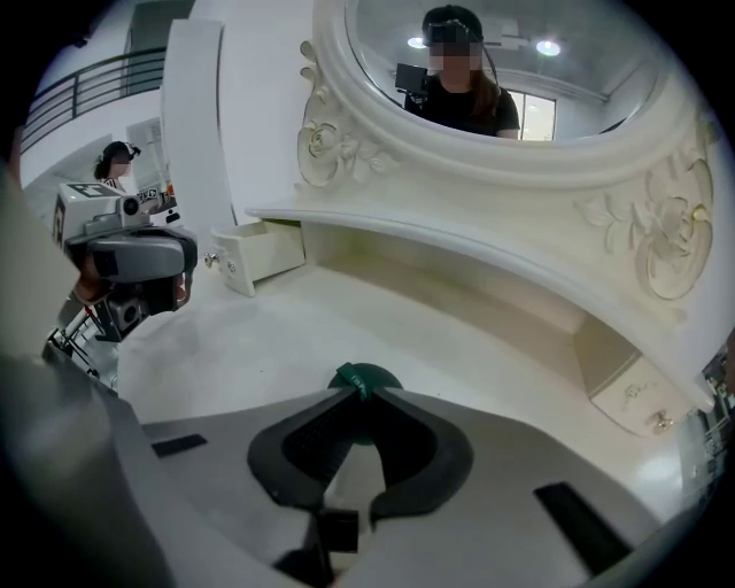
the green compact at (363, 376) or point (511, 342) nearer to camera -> the green compact at (363, 376)
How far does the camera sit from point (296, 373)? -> 12.4 cm
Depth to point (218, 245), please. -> 18.2 cm
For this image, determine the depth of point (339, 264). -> 27.1 cm
